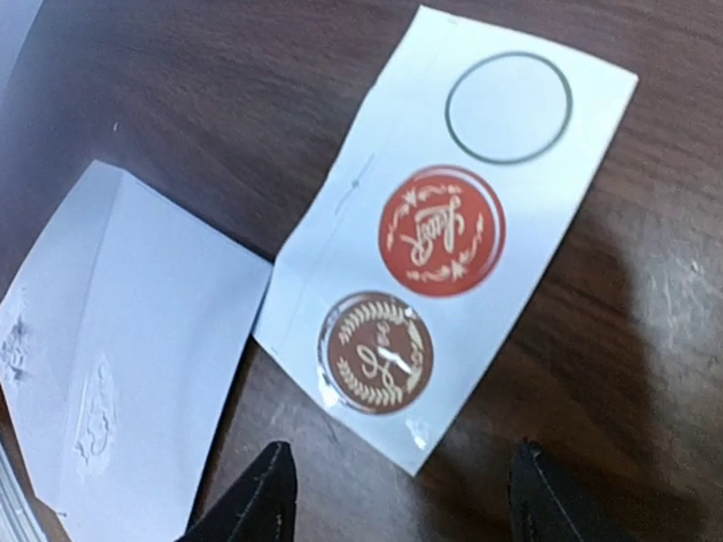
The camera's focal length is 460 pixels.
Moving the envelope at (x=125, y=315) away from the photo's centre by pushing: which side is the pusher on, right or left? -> right
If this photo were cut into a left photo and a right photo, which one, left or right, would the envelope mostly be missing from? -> right
